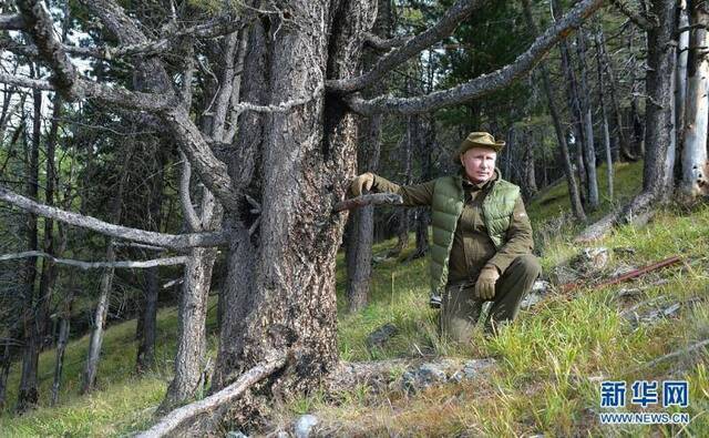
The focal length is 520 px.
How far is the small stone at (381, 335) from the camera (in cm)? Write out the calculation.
Endpoints: (367, 347), (395, 324)
Physical span ≈ 34.3 cm
Apparent span = √((395 − 367)² + (347 − 324)²) = 36 px
Distance from the camera = focal length × physical span / apparent span = 520 × 34.3 / 36 = 495.4 cm
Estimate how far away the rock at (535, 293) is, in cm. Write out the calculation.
Endpoints: (546, 280), (526, 310)
Physical span ≈ 33.6 cm
Apparent span = √((546 − 526)² + (310 − 280)²) = 36 px
Distance from the camera = focal length × physical span / apparent span = 520 × 33.6 / 36 = 485.3 cm
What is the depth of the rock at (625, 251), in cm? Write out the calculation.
Endpoints: (612, 251), (635, 251)
Physical span ≈ 23.6 cm
Apparent span = 635 − 612 = 23 px
Distance from the camera = focal length × physical span / apparent span = 520 × 23.6 / 23 = 533.6 cm
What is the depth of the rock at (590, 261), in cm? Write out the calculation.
Endpoints: (575, 257), (610, 257)
Physical span ≈ 36.3 cm
Apparent span = 610 − 575 = 35 px
Distance from the camera = focal length × physical span / apparent span = 520 × 36.3 / 35 = 539.3 cm
